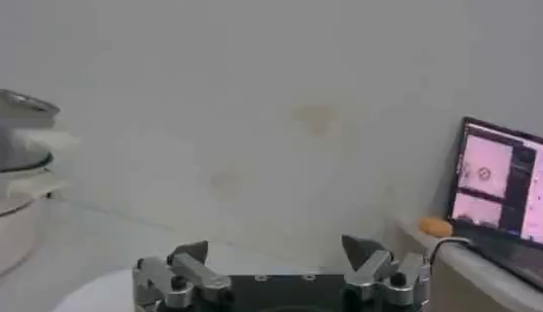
Tell me the distance from the viewpoint to the spot at 415,13.
683 mm
dist the spot at 287,98 to the laptop at 520,200?
546 mm
Quick one: depth of the laptop at 520,200?
714 mm
Would you say the spot at 83,249 is behind the spot at 287,98, depth-wise, from the camera's view?
no
how far away is the spot at 415,13 from the spot at 333,204
426 mm
Estimate depth: the spot at 463,120.
721 mm
the camera and the spot at 419,94 less than 400 mm apart?
no
